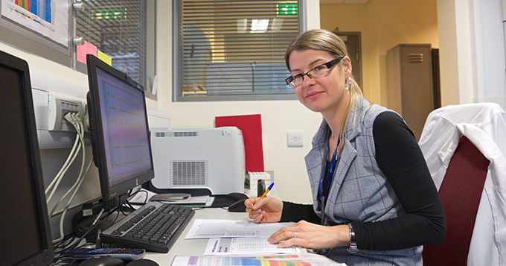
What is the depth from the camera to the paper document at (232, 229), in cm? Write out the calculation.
Edges: (191, 224), (292, 224)
Actual span across the view ≈ 32.4 cm
Span in pixels = 292 − 191 = 101 px
Focal length ≈ 310 px
Depth = focal length × actual span / span in pixels = 310 × 32.4 / 101 = 99.4 cm
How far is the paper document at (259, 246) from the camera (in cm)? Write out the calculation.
Edges: (205, 248), (300, 248)
Actual span across the view ≈ 24.5 cm
Span in pixels = 300 − 205 = 95 px
Depth = focal length × actual span / span in pixels = 310 × 24.5 / 95 = 79.9 cm
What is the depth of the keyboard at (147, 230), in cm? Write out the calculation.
Edges: (99, 236), (194, 211)
Actual span across the view ≈ 27.6 cm
Span in pixels = √((194 − 99)² + (236 − 211)²) = 98 px
Depth = focal length × actual span / span in pixels = 310 × 27.6 / 98 = 87.3 cm
